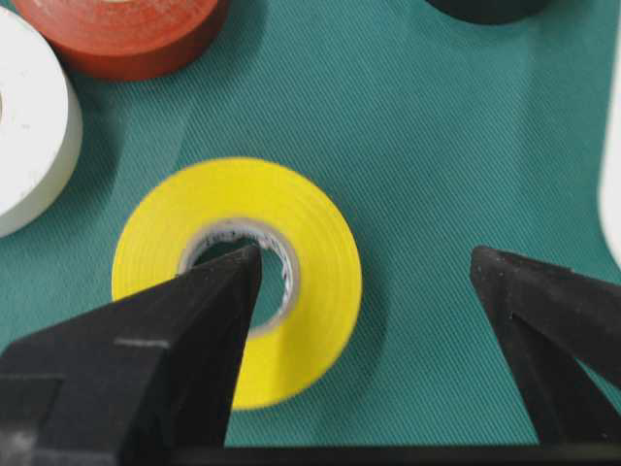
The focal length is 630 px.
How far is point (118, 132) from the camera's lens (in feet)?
0.702

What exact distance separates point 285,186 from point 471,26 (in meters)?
0.101

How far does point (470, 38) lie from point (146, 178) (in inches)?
5.09

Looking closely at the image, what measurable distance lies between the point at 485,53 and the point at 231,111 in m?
0.097

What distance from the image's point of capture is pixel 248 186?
0.195 meters

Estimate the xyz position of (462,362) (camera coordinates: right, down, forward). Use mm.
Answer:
(52, 40, 209)

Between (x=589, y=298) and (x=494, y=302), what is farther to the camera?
(x=494, y=302)

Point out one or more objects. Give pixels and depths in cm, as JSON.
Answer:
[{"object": "white roll", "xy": [25, 117], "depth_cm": 19.3}, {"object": "yellow tape roll", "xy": [319, 262], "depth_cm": 19.2}]

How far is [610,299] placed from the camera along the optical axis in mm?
102

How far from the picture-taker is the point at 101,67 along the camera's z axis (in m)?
0.207

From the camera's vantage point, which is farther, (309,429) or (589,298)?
(309,429)

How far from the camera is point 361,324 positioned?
20.9cm

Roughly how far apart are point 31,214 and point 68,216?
12 mm

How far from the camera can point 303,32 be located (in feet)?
0.751

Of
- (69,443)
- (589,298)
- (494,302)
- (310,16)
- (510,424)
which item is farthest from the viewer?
(310,16)

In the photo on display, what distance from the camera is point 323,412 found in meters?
0.201

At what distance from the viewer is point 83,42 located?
0.652 feet

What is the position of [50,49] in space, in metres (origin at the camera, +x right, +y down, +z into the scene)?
(-0.080, -0.060, 0.198)
